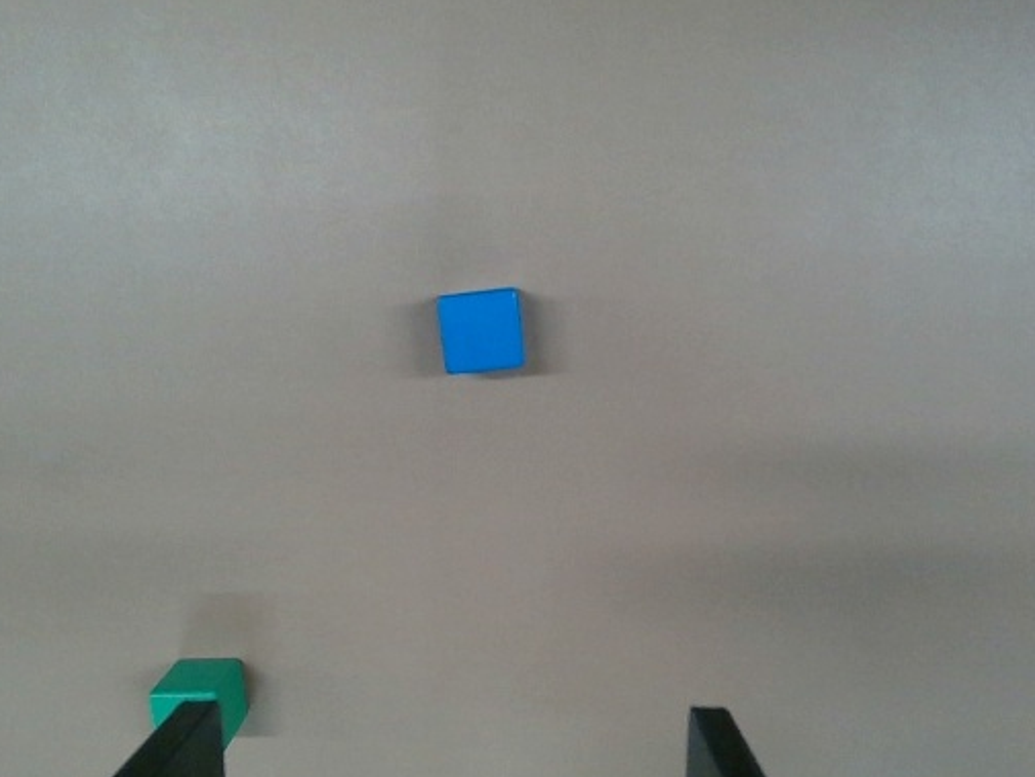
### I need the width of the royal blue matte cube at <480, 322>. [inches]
about 2.0 inches

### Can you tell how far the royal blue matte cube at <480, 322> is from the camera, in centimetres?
about 49.2 centimetres

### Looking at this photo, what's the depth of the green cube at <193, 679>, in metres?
about 0.567 metres

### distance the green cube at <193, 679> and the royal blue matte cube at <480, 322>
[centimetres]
about 33.1 centimetres

